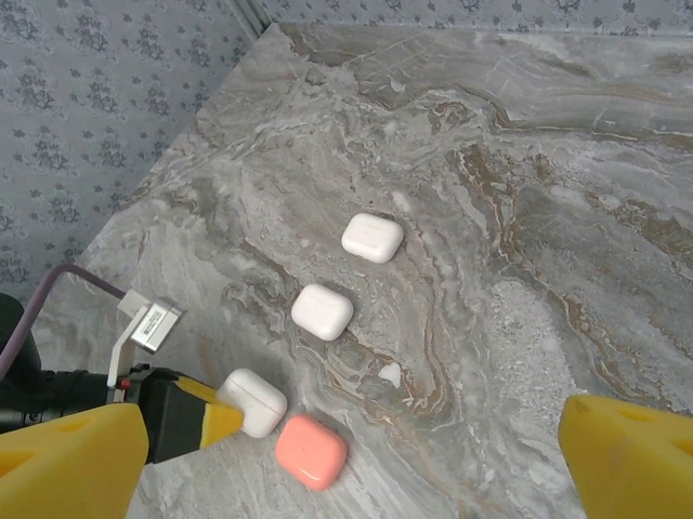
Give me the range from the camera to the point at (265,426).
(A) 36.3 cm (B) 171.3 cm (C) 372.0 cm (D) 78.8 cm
(A)

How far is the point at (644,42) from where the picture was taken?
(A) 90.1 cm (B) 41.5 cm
(B)

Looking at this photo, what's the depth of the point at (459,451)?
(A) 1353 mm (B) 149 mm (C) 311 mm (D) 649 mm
(C)

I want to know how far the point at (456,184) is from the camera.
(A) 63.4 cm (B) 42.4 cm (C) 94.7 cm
(B)

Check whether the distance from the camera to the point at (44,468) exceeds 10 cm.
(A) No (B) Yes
(A)

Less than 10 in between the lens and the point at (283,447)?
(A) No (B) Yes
(A)

